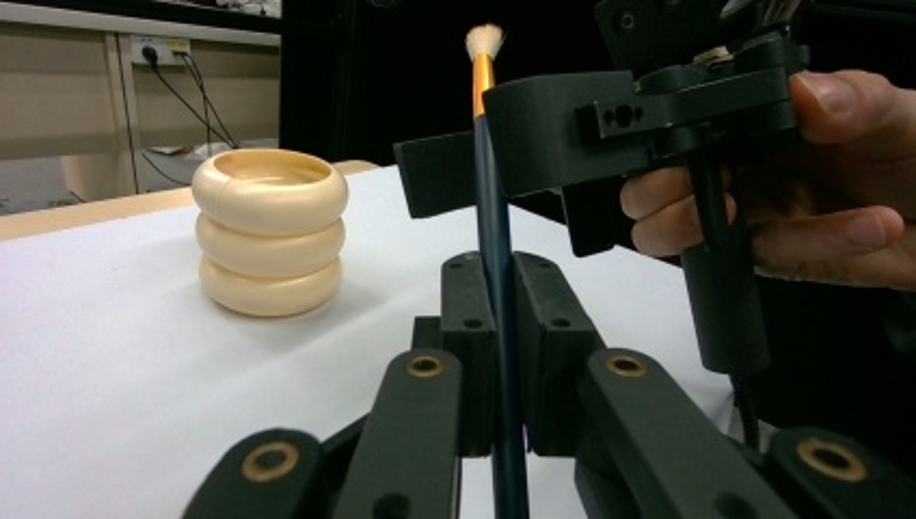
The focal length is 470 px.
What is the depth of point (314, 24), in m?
1.32
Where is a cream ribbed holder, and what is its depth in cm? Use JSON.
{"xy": [271, 193], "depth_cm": 29.0}
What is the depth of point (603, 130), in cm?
10.3
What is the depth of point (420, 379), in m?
0.07
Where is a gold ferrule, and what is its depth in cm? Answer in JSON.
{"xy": [482, 59], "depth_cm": 15.2}
